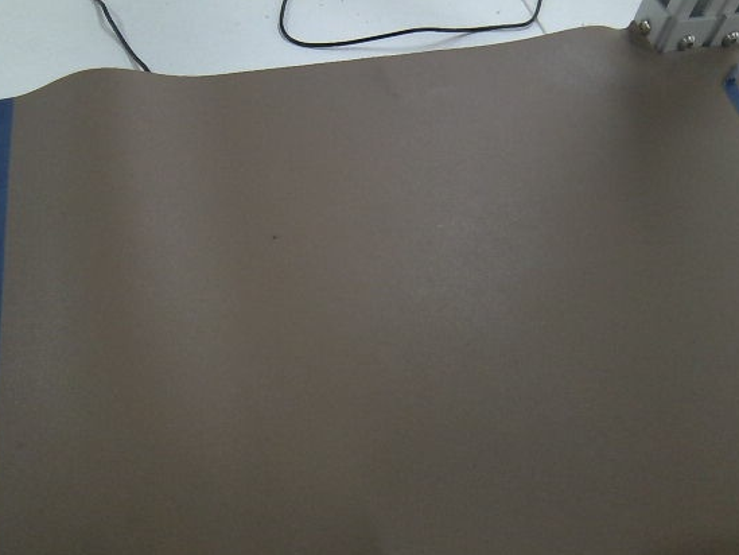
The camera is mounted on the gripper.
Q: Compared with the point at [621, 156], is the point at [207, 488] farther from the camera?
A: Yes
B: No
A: B: No
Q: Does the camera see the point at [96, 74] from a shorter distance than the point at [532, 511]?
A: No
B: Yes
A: A: No
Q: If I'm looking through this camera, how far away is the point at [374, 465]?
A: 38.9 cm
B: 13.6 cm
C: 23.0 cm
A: C: 23.0 cm
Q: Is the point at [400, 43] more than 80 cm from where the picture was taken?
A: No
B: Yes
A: A: No
